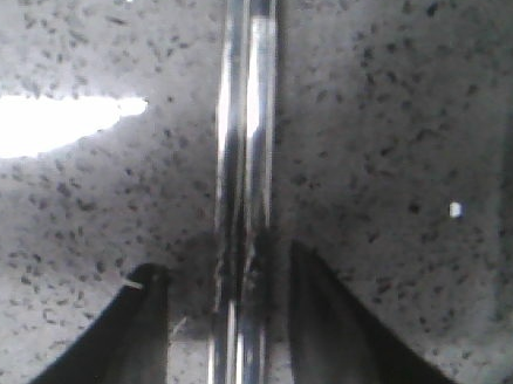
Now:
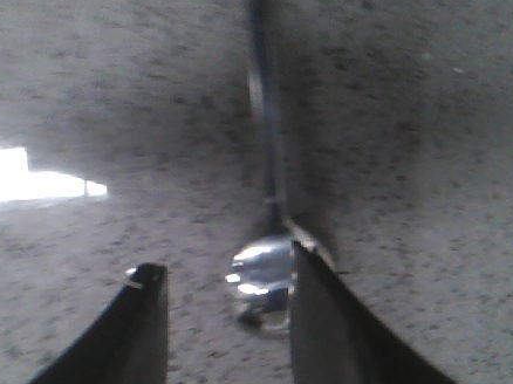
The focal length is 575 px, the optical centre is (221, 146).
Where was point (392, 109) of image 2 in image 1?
out of view
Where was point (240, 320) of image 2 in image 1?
out of view
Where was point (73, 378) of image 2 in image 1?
on the gripper
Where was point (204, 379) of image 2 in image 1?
out of view
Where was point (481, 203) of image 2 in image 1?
out of view
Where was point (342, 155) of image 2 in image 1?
out of view
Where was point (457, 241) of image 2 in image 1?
out of view
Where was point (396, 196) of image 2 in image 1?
out of view
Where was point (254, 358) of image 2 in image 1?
out of view
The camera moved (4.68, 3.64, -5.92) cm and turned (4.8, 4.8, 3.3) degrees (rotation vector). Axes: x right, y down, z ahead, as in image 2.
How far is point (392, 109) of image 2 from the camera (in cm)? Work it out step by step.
In image 1: out of view, so can't triangulate
Depth ≈ 19.5 cm
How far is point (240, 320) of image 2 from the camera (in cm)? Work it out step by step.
In image 1: out of view, so can't triangulate
Depth ≈ 20.3 cm
